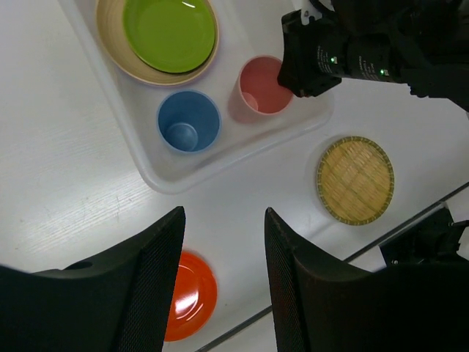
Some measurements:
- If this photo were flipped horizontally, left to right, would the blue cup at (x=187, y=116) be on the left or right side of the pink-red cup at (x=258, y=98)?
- Right.
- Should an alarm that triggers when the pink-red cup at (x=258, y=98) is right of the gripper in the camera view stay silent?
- No.
